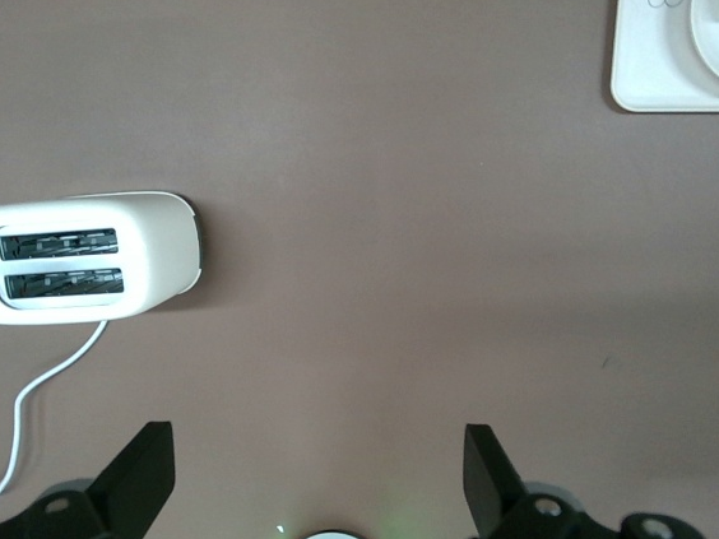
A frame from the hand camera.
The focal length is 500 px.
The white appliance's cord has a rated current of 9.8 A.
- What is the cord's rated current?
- The cord is rated at 9.8 A.
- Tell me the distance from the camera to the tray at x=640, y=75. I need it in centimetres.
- around 60 centimeters
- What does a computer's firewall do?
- It monitors and filters network traffic to block unwanted connections.
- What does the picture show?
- A robot gripper's two black fingers reach over a plain brownish-grey surface with a white two-slot toaster on the left and part of a white object in the top right corner.
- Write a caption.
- A white toaster sits on a plain surface, seen from above by a robot's gripper camera.
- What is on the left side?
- It is a white toaster with two slots.
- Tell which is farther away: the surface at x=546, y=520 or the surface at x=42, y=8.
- the surface at x=42, y=8
